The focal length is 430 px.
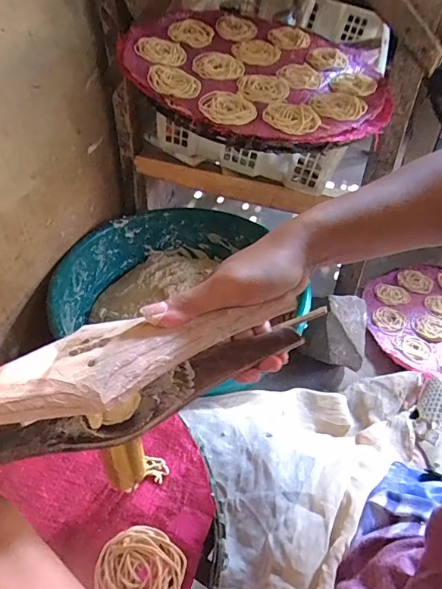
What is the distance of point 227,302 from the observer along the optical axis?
290 mm

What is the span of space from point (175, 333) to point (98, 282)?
0.60 metres

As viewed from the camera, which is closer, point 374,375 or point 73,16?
point 73,16

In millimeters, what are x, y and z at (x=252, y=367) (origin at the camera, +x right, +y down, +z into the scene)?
(25, 58, 338)

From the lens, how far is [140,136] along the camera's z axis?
0.80m

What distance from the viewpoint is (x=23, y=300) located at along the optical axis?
0.68m

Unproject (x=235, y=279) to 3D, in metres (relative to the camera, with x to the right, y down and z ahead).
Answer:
(0.009, -0.010, 0.283)

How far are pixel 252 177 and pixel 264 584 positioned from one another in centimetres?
60.2

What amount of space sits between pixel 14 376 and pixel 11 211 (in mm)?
444

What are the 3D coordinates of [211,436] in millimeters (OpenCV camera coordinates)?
(-11, 173, 520)

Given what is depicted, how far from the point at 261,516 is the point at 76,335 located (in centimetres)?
28.0

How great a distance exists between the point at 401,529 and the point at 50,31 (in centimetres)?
73.8

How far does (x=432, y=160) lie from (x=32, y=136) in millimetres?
545

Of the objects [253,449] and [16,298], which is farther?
[16,298]

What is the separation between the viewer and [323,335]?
735 mm

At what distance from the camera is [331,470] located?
0.45 metres

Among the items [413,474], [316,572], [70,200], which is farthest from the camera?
[70,200]

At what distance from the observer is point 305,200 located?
2.484ft

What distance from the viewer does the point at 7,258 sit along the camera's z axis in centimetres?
62.5

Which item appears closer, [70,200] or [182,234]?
[70,200]

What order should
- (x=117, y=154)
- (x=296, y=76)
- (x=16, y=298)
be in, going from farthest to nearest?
(x=117, y=154), (x=16, y=298), (x=296, y=76)

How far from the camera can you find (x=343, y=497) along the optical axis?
41.9 centimetres

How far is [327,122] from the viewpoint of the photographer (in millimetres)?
526
